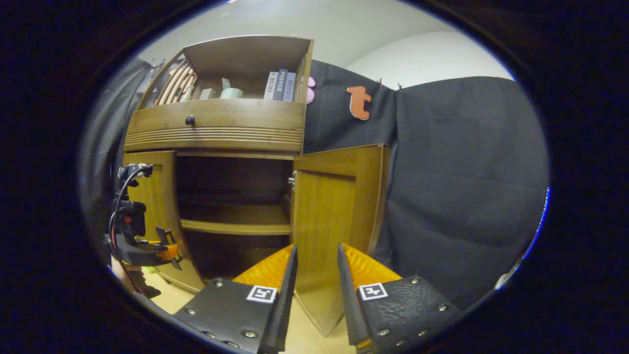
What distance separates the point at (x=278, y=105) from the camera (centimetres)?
The depth is 27.6 centimetres.

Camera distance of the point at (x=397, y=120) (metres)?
About 0.705 metres.

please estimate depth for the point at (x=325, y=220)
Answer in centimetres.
It's 16.0 centimetres away.

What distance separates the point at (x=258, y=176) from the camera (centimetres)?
The camera is 53.0 centimetres from the point at (x=258, y=176).

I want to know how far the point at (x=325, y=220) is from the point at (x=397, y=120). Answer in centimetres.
About 80.7 centimetres, straight-line.

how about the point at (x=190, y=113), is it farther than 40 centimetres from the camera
no

